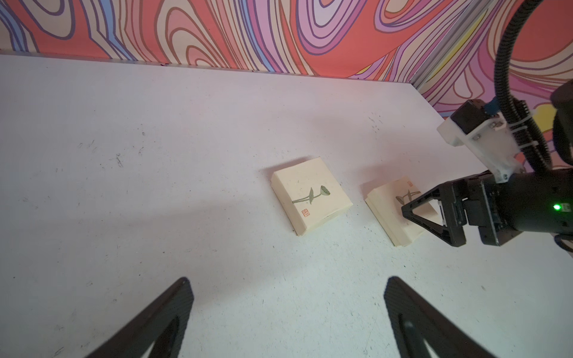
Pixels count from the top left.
Where is the box seen at column 313, row 198 left-right relative to the gripper fingers, and how far, in meters?
Right: 0.036 m.
How deep is the box seen at column 313, row 198 relative to the fingertips, in the gripper's pointing direction, in meters?
0.169 m.
